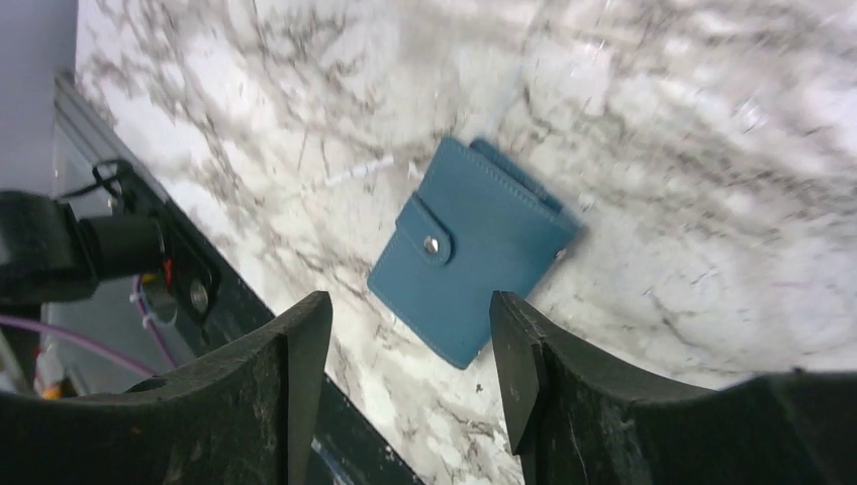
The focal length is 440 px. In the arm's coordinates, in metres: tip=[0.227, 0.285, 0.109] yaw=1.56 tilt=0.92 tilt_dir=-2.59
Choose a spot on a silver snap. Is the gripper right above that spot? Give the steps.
Silver snap: pixel (433, 247)
Where the gripper would land: (507, 265)
Gap right in the picture ≈ -0.039 m
Gap up in the picture ≈ 0.007 m
Picture right, in the arm's axes = (cos(yaw), sin(yaw)) = (cos(1.56), sin(1.56)) = (0.011, 1.000)
Picture up, in the arm's axes = (-sin(yaw), cos(yaw)) = (-1.000, 0.011)
Move = gap right · picture right + gap up · picture up = -0.039 · (0.011, 1.000) + 0.007 · (-1.000, 0.011) = (-0.007, -0.039) m
New position = tip + move = (0.227, 0.285) + (-0.007, -0.039) = (0.220, 0.246) m
Distance to move = √((-0.007)² + (-0.039)²) = 0.040 m
Lined up (within 0.02 m)? 0.040 ≥ 0.02, so no
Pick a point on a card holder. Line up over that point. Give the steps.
Card holder: pixel (486, 229)
Where the gripper would land: (507, 265)
Gap right in the picture ≈ -0.010 m
Gap up in the picture ≈ 0.017 m
Picture right, in the arm's axes = (cos(yaw), sin(yaw)) = (cos(1.56), sin(1.56)) = (0.011, 1.000)
Picture up, in the arm's axes = (-sin(yaw), cos(yaw)) = (-1.000, 0.011)
Move = gap right · picture right + gap up · picture up = -0.010 · (0.011, 1.000) + 0.017 · (-1.000, 0.011) = (-0.017, -0.010) m
New position = tip + move = (0.227, 0.285) + (-0.017, -0.010) = (0.210, 0.275) m
Distance to move = √((-0.017)² + (-0.010)²) = 0.01972 m
Lined up to begin with (within 0.02 m)? 0.01972 < 0.02, so yes
